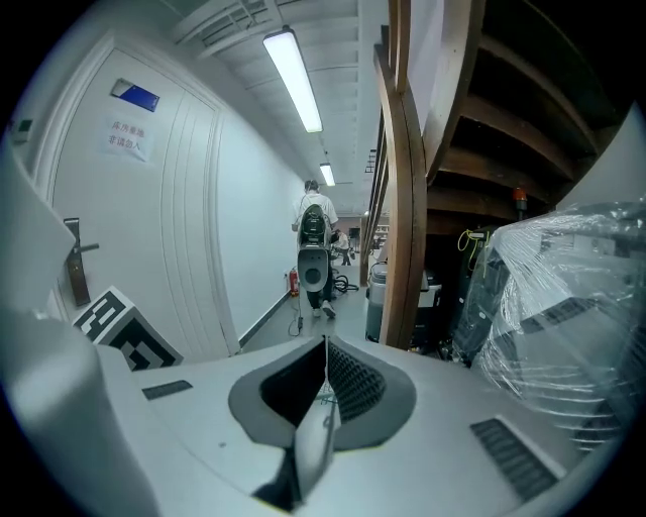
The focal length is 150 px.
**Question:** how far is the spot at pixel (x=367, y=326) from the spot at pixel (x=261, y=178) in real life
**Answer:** Taking depth into account, the spot at pixel (x=261, y=178) and the spot at pixel (x=367, y=326) are 225 cm apart.

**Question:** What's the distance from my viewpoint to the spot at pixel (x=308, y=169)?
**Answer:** Relative to the camera, the spot at pixel (x=308, y=169) sits at a depth of 380 cm.

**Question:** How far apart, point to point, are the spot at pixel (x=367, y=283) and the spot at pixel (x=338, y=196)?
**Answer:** Measured point to point, the spot at pixel (x=367, y=283) and the spot at pixel (x=338, y=196) are 289 cm apart.

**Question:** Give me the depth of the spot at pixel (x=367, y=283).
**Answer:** Looking through the camera, the spot at pixel (x=367, y=283) is about 331 cm away.

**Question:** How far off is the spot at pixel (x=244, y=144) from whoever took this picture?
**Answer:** The distance from the camera to the spot at pixel (x=244, y=144) is 139 cm.

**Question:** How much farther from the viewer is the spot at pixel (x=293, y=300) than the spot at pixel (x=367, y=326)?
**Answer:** The spot at pixel (x=293, y=300) sits deeper in the scene than the spot at pixel (x=367, y=326), by 123 cm.

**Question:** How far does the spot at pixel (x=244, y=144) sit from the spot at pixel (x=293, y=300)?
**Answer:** The spot at pixel (x=244, y=144) lies at a distance from the spot at pixel (x=293, y=300) of about 247 cm.

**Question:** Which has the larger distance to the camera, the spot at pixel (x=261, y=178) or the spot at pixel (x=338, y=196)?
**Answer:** Between the spot at pixel (x=338, y=196) and the spot at pixel (x=261, y=178), the one that lies farther from the camera is the spot at pixel (x=338, y=196).

